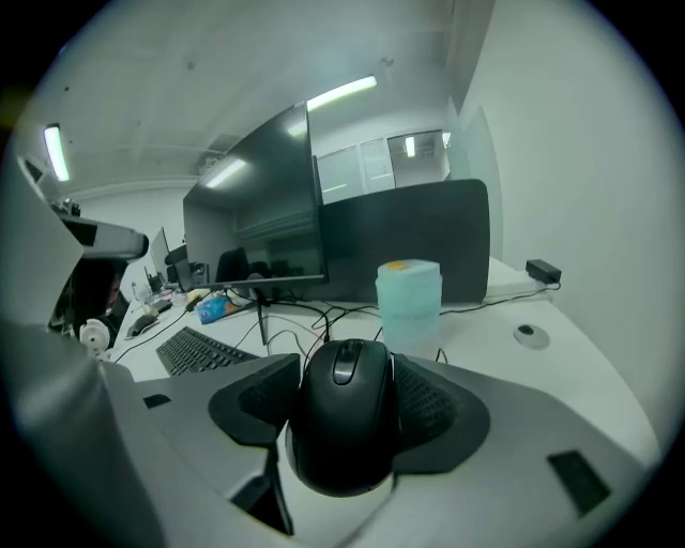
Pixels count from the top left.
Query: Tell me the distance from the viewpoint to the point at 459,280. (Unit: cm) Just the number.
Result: 28.8
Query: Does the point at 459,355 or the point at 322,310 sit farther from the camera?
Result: point at 322,310
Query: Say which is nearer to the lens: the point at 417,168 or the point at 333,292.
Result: point at 333,292
